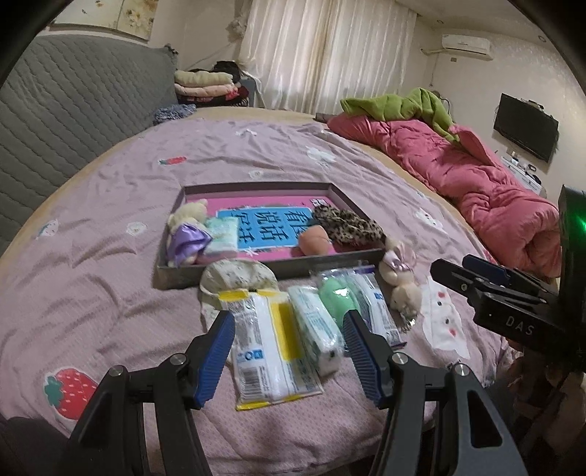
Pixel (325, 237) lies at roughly 281 millimetres from the camera.
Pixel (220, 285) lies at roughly 214 millimetres from the camera.
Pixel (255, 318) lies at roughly 194 millimetres from the camera.
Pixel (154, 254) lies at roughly 272 millimetres from the camera.
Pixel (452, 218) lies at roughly 497 millimetres from the camera.
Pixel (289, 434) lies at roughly 143 millimetres from the camera.
